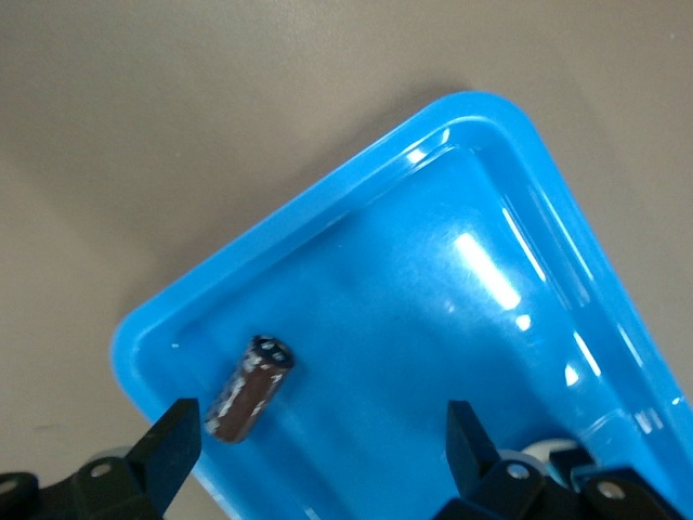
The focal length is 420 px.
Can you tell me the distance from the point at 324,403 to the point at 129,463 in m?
0.164

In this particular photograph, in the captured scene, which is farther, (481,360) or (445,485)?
(445,485)

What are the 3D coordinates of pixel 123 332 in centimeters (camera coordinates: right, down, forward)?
(-12.5, 3.7, 23.1)

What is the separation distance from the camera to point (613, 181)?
0.772 feet

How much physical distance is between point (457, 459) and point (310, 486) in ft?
0.590

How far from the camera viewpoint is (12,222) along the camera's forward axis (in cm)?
25.1

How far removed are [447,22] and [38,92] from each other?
0.751 feet

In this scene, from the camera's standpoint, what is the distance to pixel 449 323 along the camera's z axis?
25.4cm

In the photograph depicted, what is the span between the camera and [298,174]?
239mm

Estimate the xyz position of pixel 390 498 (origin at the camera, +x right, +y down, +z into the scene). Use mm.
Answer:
(27, 159, 282)

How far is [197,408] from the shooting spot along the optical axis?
15.1 cm

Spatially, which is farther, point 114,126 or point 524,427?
point 524,427

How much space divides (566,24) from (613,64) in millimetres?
33

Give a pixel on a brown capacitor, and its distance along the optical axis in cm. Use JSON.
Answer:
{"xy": [250, 388], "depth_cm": 23.6}

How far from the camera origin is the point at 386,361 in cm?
26.1

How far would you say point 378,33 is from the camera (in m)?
0.222

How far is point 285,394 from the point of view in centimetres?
26.8

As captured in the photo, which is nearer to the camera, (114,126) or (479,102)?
(479,102)
